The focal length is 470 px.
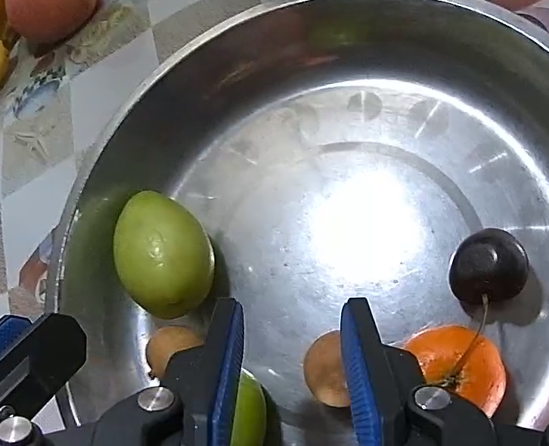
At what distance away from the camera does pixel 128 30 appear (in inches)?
10.64

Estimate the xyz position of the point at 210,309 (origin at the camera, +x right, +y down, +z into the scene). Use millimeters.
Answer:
(-26, 36, 188)

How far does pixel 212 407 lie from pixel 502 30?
15.6 centimetres

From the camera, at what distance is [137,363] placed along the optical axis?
18.8cm

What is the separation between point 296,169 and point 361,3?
0.249 ft

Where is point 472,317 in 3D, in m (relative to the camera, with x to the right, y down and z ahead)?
(0.069, 0.034, 0.151)

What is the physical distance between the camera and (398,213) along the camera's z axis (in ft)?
0.57

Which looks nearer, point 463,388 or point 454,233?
point 463,388

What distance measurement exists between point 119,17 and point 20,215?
5.77 inches

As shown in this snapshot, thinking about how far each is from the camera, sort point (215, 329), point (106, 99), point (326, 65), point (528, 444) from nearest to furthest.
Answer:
point (528, 444), point (215, 329), point (326, 65), point (106, 99)

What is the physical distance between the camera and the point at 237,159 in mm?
206

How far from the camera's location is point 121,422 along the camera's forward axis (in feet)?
0.25

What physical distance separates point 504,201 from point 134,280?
14.2cm

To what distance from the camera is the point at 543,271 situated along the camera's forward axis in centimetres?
14.5

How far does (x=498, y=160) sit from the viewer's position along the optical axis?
0.16 m

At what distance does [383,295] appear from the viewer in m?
0.17

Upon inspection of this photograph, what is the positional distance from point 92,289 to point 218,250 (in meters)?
0.06

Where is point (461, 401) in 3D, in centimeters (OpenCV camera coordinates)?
(3.5, 3.5, 7.9)

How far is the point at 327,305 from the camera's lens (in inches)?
6.78

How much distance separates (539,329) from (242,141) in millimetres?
147

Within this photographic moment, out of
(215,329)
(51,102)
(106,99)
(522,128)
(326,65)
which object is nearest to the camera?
(215,329)

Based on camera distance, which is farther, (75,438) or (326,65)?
(326,65)

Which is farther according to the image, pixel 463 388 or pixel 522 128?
pixel 522 128
